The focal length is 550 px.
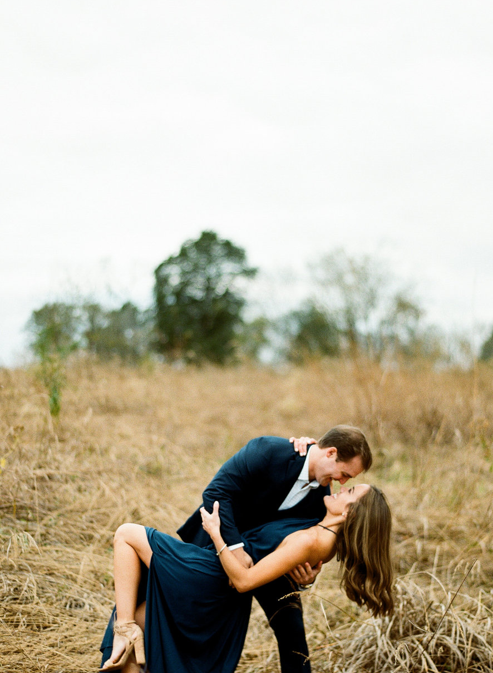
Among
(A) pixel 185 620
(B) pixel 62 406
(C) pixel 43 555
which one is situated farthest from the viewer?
(B) pixel 62 406

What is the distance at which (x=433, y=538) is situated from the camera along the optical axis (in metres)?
4.07

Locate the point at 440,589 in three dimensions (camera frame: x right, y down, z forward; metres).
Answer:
(1.19, 1.55, 3.22)

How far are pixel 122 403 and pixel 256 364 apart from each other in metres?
6.61

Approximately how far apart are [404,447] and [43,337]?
13.8 feet

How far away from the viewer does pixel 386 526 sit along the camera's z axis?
229 centimetres

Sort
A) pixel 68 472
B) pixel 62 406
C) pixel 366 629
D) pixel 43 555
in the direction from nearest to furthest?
pixel 366 629
pixel 43 555
pixel 68 472
pixel 62 406

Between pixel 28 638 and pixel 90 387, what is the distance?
469 centimetres

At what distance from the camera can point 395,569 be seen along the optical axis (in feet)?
11.8

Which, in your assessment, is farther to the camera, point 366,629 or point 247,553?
point 366,629

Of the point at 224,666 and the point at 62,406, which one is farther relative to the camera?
the point at 62,406

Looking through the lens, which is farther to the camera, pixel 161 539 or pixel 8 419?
pixel 8 419

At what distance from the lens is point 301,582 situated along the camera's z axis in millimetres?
2272

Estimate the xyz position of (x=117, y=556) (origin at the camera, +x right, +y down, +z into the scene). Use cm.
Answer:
(-55, 95, 231)

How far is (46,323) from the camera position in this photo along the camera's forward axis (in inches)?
263

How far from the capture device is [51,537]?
3.57 meters

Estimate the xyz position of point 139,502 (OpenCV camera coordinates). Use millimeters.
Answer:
(-845, 1316, 4294)

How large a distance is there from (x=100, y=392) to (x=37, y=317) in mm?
1215

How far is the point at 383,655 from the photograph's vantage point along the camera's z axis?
260 cm

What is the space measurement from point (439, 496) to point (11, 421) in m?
3.77

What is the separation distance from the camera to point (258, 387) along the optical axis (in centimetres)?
1064

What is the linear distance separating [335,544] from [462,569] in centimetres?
172

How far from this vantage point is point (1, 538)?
3367mm
